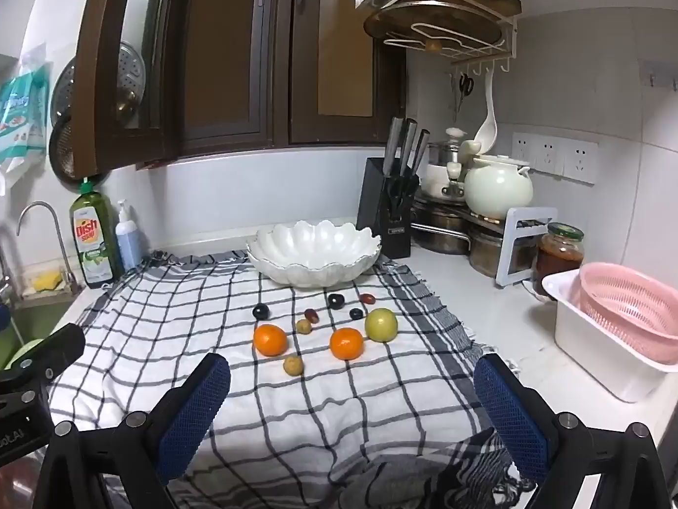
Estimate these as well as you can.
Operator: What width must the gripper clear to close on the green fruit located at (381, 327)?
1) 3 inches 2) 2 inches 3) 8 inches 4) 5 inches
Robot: 2
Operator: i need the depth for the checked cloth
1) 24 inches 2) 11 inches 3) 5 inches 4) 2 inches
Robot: 2
